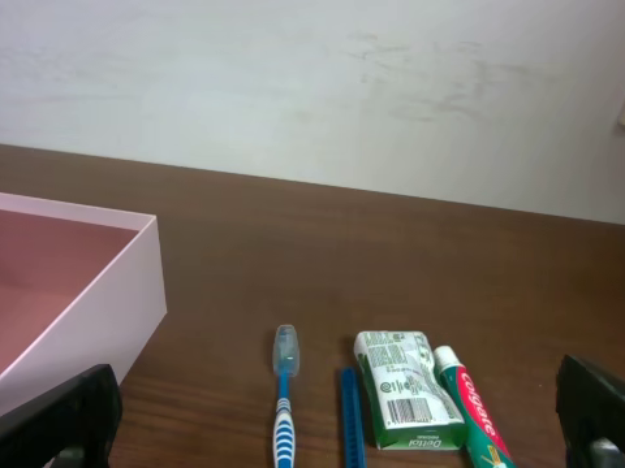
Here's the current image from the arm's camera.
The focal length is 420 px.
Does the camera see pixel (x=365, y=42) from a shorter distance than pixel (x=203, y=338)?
No.
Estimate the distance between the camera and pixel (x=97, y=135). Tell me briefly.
About 0.628 m.
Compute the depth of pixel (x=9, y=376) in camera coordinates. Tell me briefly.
0.184 m.
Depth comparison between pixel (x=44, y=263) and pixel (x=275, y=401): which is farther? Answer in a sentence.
Pixel (x=44, y=263) lies farther out.
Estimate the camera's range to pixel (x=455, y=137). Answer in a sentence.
I'd estimate 0.568 m.
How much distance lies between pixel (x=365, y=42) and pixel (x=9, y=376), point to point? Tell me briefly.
Approximately 0.495 m.
